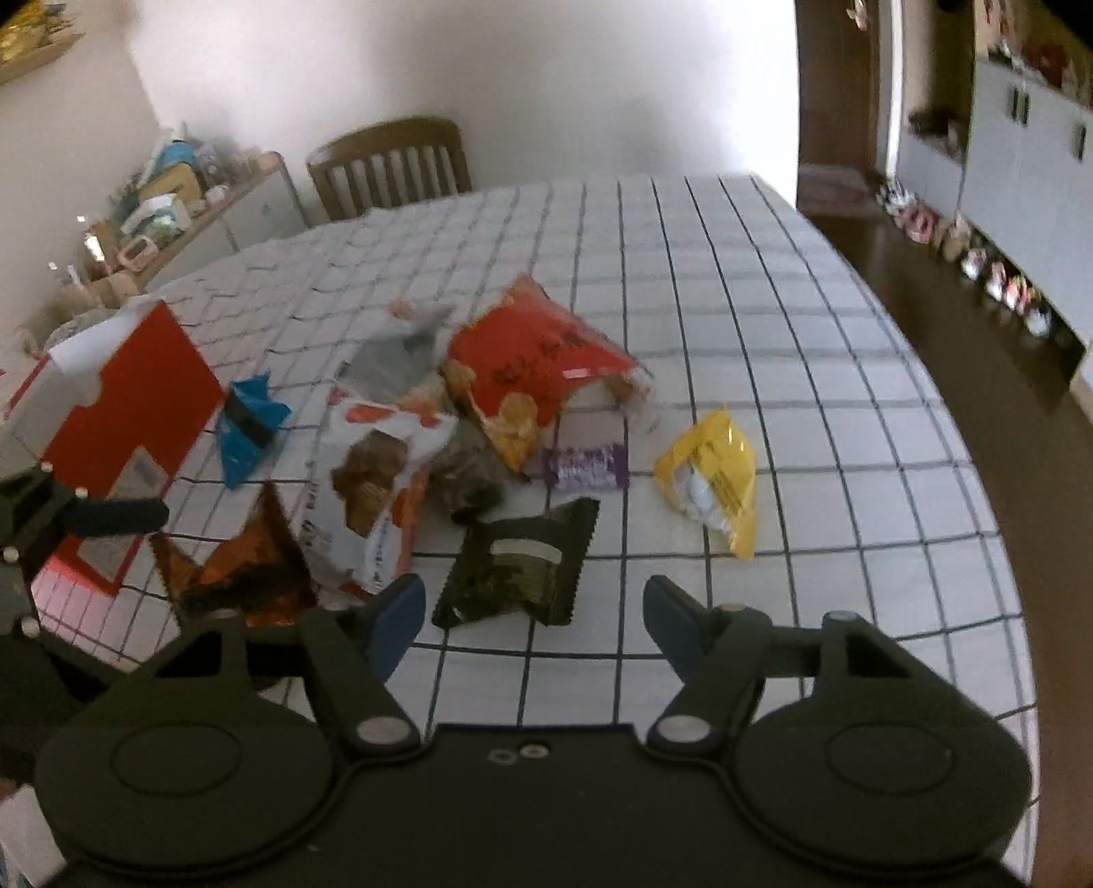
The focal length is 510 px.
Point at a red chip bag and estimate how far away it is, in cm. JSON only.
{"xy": [514, 365], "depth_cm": 23.7}
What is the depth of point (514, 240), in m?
0.444
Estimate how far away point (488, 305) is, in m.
0.377
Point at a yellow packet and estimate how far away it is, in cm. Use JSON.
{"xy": [708, 473], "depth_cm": 20.7}
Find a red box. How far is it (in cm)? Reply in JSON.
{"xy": [119, 402], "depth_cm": 27.0}
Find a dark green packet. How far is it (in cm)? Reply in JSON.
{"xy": [518, 562], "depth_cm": 18.7}
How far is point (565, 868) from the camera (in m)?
0.035
